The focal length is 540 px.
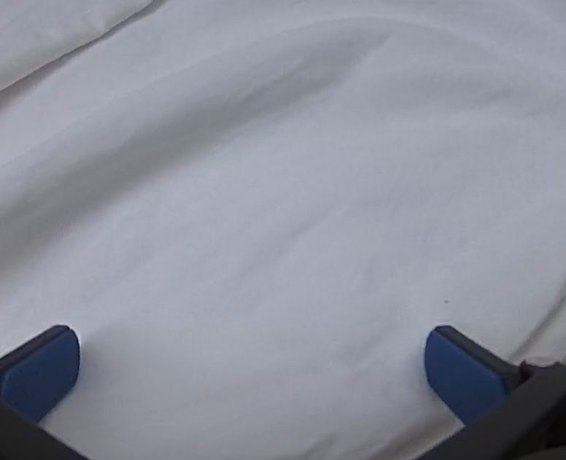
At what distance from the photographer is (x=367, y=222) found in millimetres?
191

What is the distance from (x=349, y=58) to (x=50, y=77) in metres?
0.12

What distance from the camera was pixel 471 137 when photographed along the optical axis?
21.4cm

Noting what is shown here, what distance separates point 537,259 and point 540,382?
12.9cm

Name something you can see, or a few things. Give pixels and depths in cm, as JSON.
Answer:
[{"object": "shirt", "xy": [246, 100], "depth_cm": 20.2}]

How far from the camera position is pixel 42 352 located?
0.11 metres

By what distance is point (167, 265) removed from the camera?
17.2 centimetres

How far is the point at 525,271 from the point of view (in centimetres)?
19.3

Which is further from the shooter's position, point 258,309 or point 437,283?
point 437,283

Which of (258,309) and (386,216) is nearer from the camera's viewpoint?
(258,309)

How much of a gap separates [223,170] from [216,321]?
0.06 m

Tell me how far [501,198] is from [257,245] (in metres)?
0.10

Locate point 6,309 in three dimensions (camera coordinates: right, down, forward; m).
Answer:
(-0.091, 0.028, 0.161)

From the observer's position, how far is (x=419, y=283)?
0.606 ft

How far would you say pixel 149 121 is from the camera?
0.19 meters

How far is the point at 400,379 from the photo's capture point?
153mm

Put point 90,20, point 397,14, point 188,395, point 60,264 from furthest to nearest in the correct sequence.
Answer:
point 397,14, point 90,20, point 60,264, point 188,395

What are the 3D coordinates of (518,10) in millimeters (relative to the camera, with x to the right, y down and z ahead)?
(129, -116, 254)
